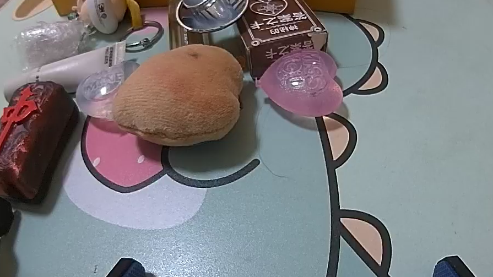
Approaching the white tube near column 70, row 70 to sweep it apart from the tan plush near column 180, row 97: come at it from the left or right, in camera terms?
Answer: right
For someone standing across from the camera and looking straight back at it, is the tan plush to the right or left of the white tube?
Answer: left
